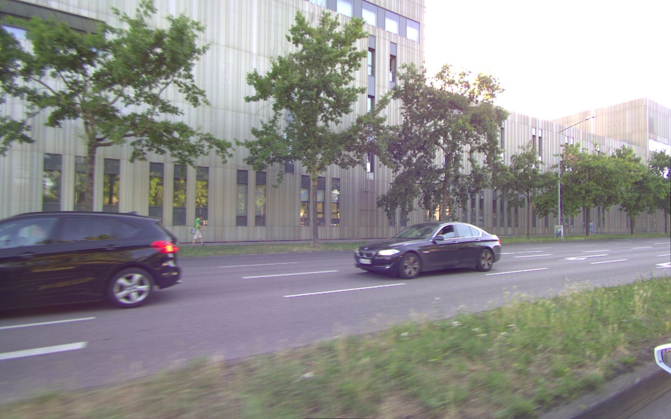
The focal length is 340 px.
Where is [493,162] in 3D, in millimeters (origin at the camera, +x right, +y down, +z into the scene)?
(10200, -3149, 22539)

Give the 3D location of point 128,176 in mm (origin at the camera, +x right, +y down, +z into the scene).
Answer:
(-12172, -2016, 20014)

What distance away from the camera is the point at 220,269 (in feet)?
33.4

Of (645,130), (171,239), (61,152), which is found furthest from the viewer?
(645,130)

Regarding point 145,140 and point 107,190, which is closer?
point 145,140

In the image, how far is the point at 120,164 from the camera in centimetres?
1980

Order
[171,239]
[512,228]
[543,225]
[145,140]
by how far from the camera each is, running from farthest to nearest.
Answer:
[543,225] > [512,228] > [145,140] > [171,239]

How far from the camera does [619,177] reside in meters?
38.0

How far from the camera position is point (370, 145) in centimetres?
2057

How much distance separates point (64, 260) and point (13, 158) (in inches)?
693

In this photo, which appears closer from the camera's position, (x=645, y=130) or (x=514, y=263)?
(x=514, y=263)

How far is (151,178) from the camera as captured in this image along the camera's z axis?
2087 cm

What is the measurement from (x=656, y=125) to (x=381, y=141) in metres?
69.8

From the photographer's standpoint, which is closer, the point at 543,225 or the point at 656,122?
the point at 543,225

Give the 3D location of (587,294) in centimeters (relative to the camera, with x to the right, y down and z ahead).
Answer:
(398, 126, 548)

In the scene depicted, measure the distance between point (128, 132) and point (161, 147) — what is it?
62.4 inches

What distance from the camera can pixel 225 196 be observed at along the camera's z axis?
22.8 metres

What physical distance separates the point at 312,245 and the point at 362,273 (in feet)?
29.4

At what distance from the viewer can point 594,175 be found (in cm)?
3242

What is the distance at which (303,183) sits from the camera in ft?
84.5

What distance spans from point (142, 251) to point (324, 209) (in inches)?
821

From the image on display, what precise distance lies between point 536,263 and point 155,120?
15658mm

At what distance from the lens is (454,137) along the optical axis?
62.1 feet
